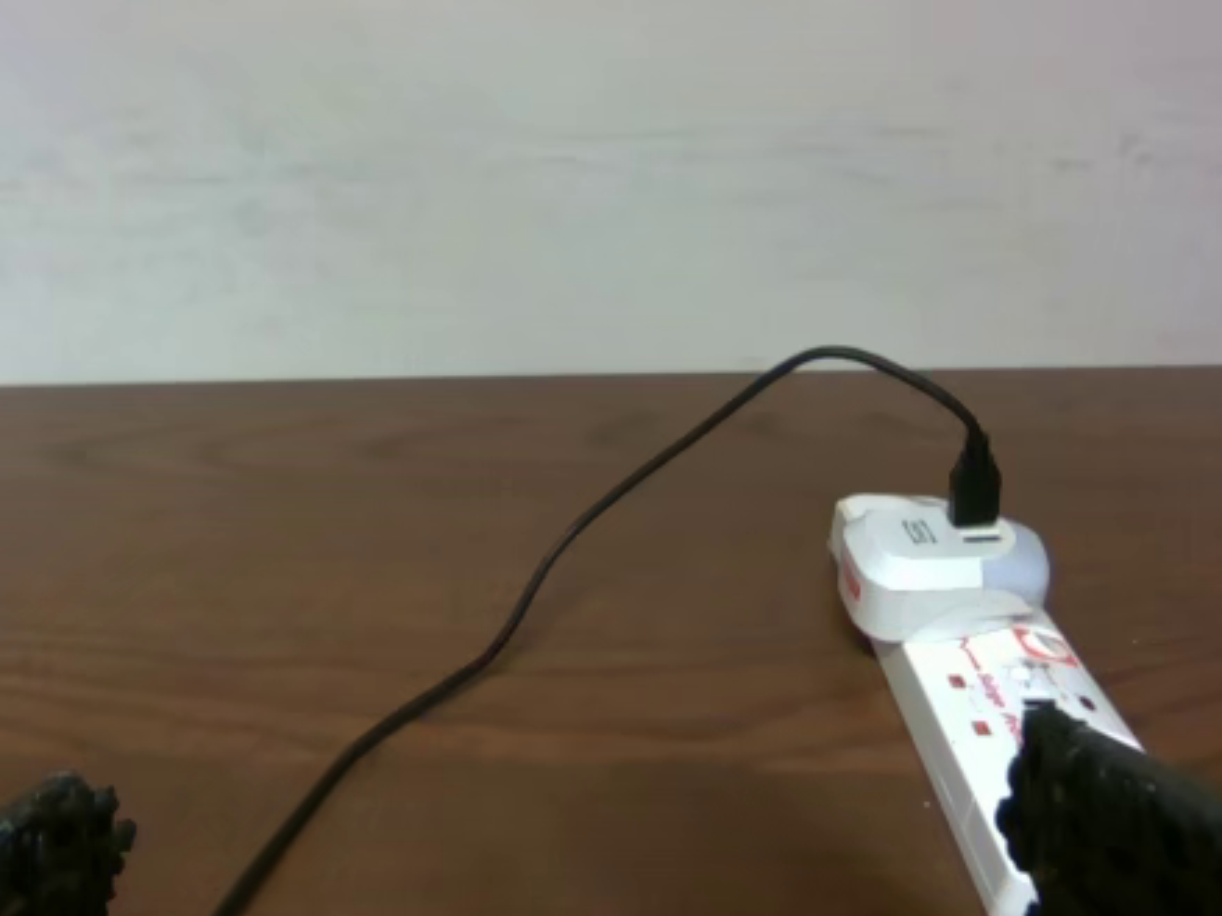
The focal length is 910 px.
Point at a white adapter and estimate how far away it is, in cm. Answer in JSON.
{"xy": [942, 583], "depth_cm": 31.3}
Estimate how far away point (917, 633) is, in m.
0.325
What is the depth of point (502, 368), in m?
0.611
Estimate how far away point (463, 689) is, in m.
0.355
